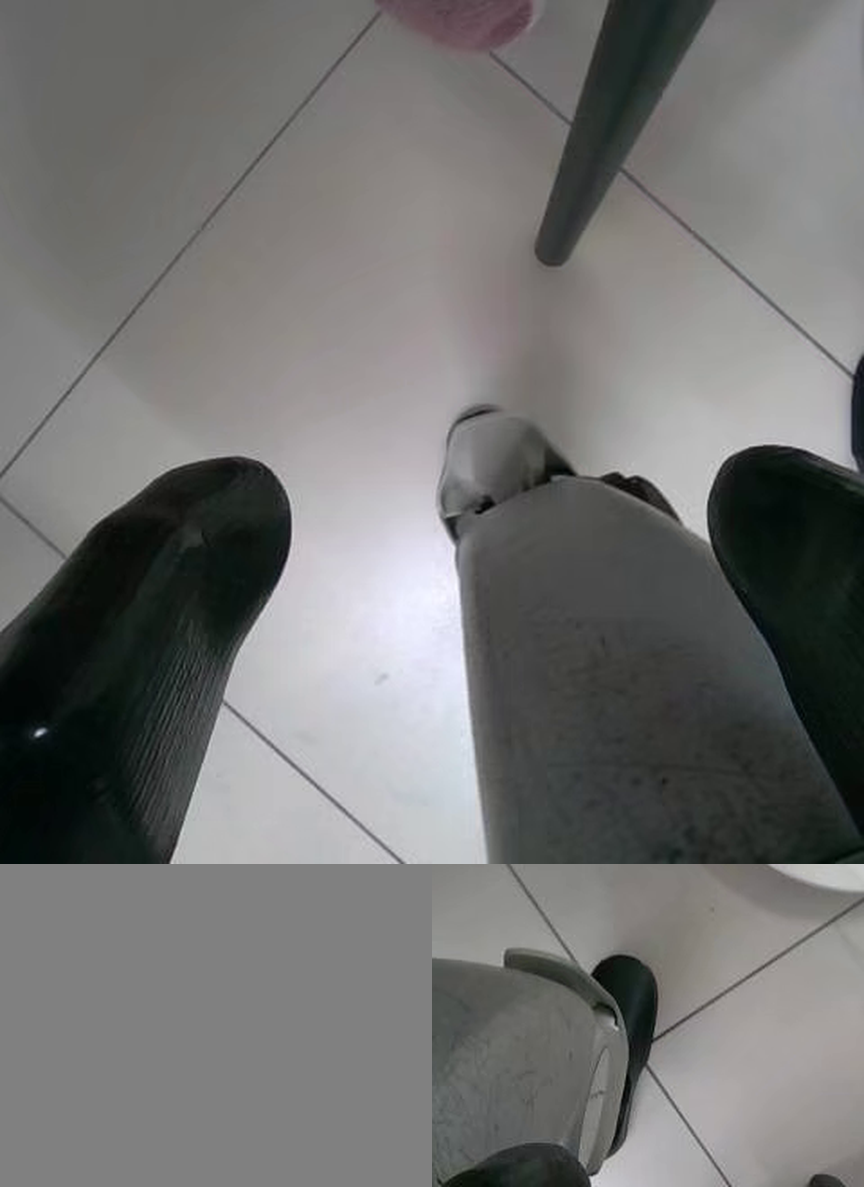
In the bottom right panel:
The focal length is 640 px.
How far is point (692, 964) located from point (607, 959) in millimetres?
82

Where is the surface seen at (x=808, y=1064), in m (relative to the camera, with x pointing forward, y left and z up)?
(0.655, -0.167, -0.040)

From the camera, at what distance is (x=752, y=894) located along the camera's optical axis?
626 mm

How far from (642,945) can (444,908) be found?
18.5cm

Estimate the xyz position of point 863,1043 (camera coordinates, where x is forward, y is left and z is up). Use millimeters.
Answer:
(651, -225, -17)

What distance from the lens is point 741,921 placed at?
62.9 cm

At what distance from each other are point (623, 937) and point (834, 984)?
0.712 feet

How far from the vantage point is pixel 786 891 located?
0.626m

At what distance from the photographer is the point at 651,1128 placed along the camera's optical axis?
67.3cm

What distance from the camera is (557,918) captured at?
2.067 feet

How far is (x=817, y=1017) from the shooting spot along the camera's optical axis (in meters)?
0.649

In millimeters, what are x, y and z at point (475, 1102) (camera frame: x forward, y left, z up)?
(122, 32, -15)

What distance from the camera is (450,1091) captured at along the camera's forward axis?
0.381ft

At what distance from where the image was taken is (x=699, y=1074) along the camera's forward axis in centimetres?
65.8

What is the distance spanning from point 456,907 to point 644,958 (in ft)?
0.584

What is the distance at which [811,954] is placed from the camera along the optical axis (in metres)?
0.641

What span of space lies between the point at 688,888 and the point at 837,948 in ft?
0.529

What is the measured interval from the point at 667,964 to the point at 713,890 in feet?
0.271
